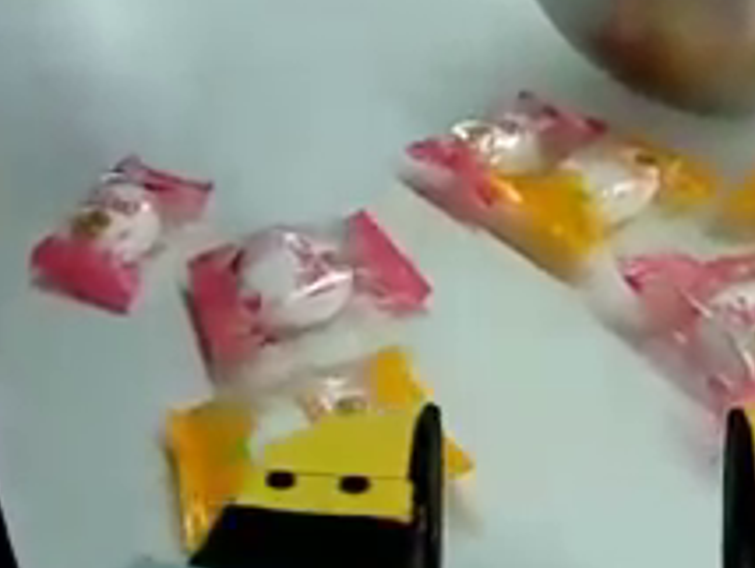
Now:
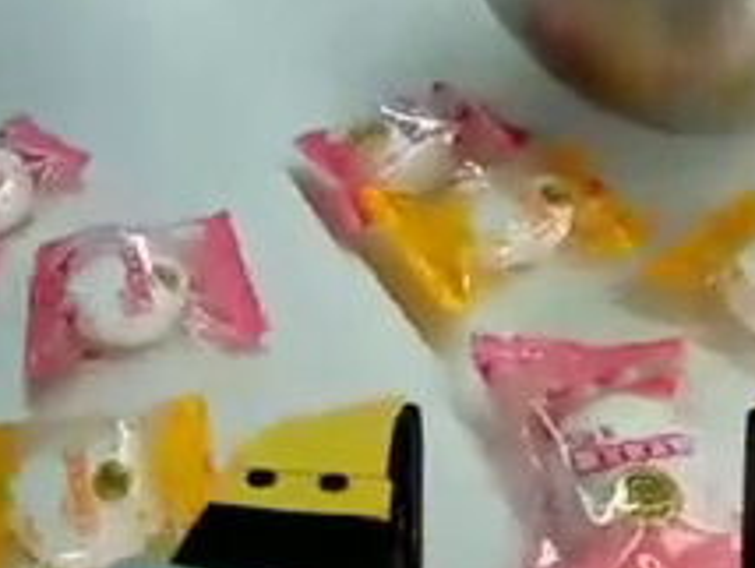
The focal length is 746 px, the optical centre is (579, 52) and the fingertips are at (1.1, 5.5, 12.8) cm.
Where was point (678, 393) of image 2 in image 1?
out of view
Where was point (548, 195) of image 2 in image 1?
[641, 161]
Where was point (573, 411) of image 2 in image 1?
[709, 295]
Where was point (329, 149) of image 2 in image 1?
[440, 151]
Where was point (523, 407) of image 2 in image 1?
[671, 297]
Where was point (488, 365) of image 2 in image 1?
[635, 276]
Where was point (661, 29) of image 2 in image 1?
[707, 16]
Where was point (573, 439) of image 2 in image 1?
[718, 309]
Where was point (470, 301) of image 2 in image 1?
[592, 248]
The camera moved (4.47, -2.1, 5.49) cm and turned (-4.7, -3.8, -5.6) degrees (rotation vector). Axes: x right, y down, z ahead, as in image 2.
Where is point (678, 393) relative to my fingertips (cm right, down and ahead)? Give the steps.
Same point in image 1: out of view, so can't triangulate
Depth ≈ 15.6 cm
Right of the camera ≈ 2.2 cm
Down from the camera ≈ 7.8 cm
From the fingertips = (right, down, depth) − fingertips = (2.2, 7.8, 15.6) − (1.1, 5.5, 12.8) = (1.1, 2.3, 2.8) cm
Between the fingers? no
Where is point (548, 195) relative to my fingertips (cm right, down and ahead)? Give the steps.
Same point in image 1: (641, 161)
Lens distortion: small
With the camera's turn undone = (641, 161) rotated by (4.7, 3.8, 5.6) degrees = (682, 108)
Parallax in x = 682 − 548 = 134 px
Pixels from centre = 682 − 579 = 103 px
Depth = (focal length × move right − pixels from centre × move ahead) ÷ parallax = (746 × 4.47 − 103 × 5.49) ÷ 134 = (3334.62 − 565.47) ÷ 134 = 2769.15 ÷ 134 = 20.7 cm
Right of the camera = (x − centre x) × depth ÷ focal length = (548 − 579) × 20.7 ÷ 746 = -0.9 cm
Down from the camera = (y − centre y) × depth ÷ focal length = (195 − 52) × 20.7 ÷ 746 = 4.0 cm
From the fingertips = (right, down, depth) − fingertips = (-0.9, 4.0, 20.7) − (1.1, 5.5, 12.8) = (-2.0, -1.5, 7.9) cm
Between the fingers? no
